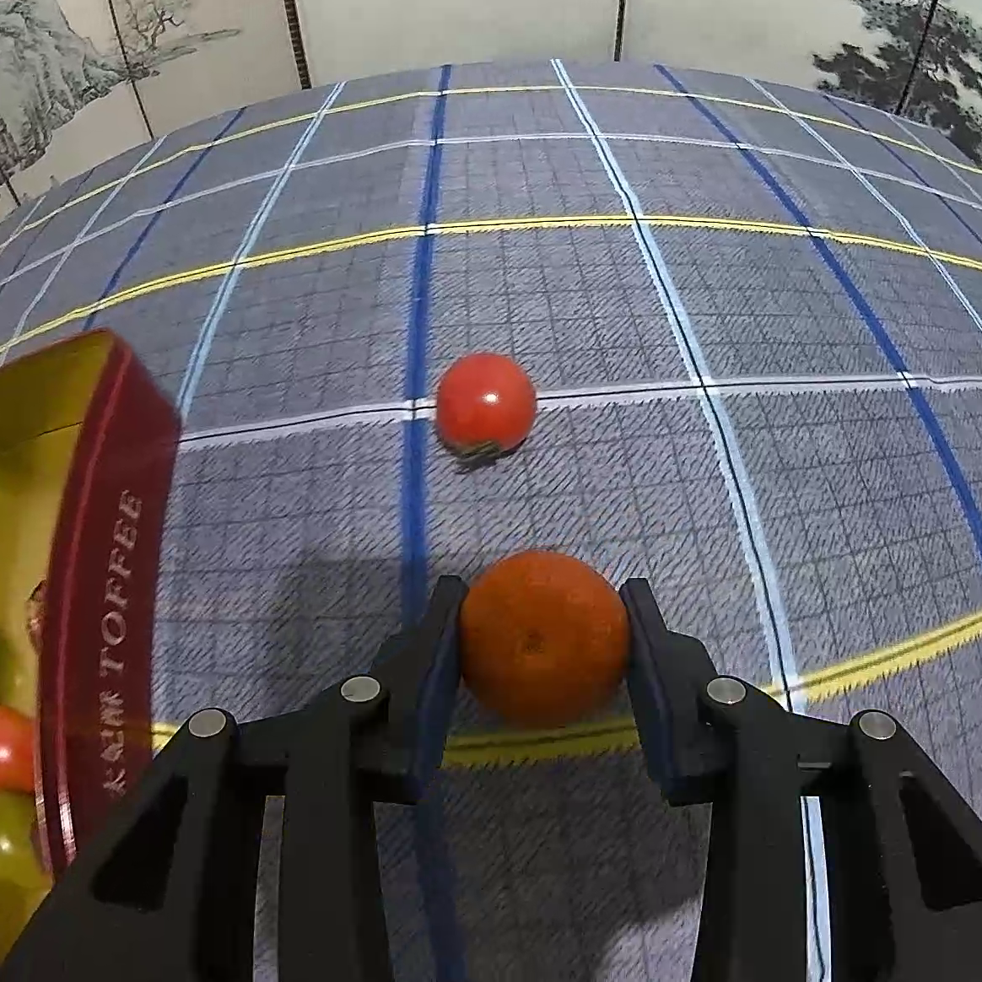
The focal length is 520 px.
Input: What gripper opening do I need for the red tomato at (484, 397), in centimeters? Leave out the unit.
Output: 2.9
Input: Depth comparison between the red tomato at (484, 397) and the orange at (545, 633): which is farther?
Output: red tomato
